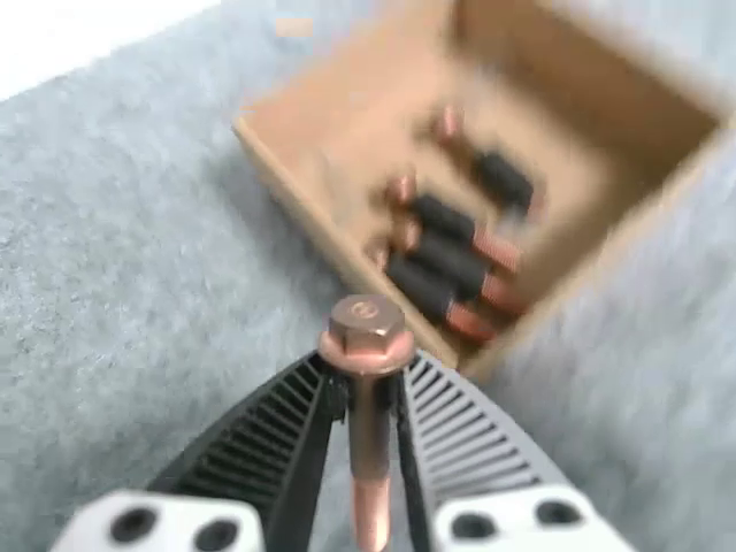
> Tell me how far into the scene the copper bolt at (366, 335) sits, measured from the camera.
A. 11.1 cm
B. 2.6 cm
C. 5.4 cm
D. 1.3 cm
A
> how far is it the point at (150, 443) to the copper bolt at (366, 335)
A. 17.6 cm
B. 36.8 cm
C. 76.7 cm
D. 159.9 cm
A
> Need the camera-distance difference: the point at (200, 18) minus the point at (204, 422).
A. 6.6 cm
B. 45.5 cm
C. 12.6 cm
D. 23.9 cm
C
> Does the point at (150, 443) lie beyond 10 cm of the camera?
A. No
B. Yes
B
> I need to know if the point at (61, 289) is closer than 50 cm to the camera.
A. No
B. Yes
B
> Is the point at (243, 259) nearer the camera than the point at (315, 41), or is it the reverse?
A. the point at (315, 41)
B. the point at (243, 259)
B
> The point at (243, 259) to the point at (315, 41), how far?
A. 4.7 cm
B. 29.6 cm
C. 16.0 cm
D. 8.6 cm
C
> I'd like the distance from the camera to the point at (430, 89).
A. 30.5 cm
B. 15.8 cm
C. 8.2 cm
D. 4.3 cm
A
